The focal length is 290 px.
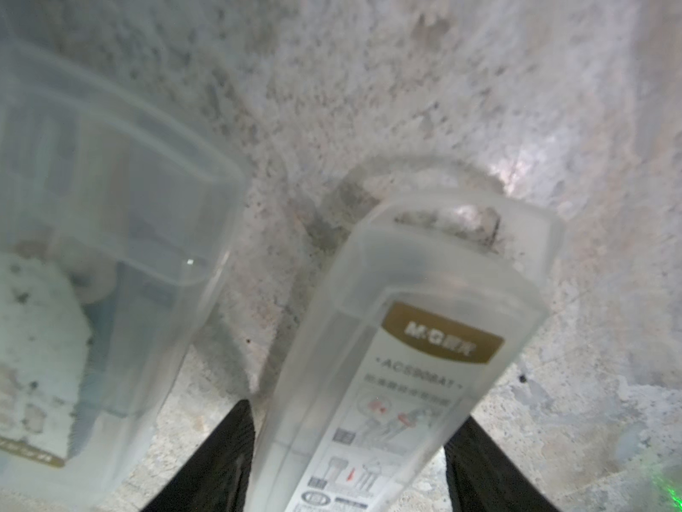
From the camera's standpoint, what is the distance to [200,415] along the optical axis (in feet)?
0.332

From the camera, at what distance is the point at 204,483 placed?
6.7 cm

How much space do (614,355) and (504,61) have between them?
81mm

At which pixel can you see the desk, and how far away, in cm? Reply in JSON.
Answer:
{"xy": [368, 111], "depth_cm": 5.6}

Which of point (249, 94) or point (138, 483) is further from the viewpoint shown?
point (138, 483)

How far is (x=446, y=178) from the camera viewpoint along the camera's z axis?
61mm

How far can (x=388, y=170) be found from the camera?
6.1 cm

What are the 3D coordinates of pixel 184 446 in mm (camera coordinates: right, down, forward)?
(-60, 68, 110)

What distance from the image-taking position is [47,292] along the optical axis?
56 mm

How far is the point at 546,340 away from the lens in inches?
3.13

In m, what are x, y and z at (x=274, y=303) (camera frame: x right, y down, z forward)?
(-0.018, 0.012, 0.077)

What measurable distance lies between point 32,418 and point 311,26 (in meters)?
0.106

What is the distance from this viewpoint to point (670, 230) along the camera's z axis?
6.4 cm

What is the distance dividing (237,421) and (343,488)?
35 millimetres

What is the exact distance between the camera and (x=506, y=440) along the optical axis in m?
0.099

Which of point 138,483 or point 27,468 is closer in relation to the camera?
point 27,468

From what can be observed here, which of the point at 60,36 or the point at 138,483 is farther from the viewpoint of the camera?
the point at 138,483

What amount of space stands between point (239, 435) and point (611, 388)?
0.113 metres
